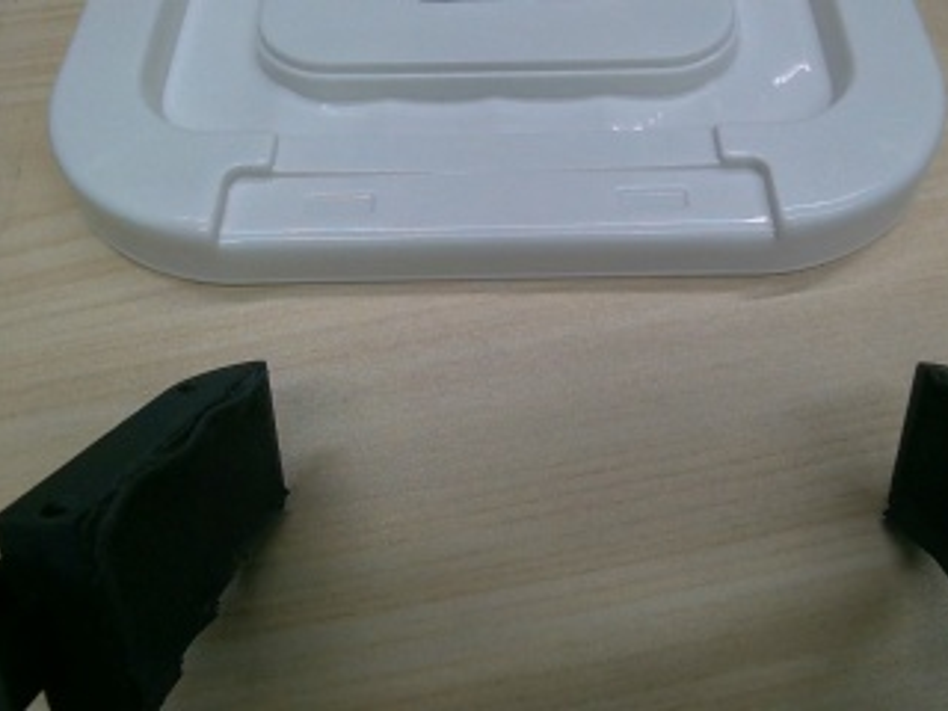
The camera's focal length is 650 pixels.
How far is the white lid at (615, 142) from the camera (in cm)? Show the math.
Real size ≈ 15.7 cm
Opposite edges: (54, 142), (934, 142)
Size in pixels = 934 - 54 = 880 px
Distance from the camera = focal length × real size / size in pixels = 650 × 15.7 / 880 = 11.6 cm
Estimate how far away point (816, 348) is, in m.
0.111
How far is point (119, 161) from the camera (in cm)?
11.2
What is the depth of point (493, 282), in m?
0.117
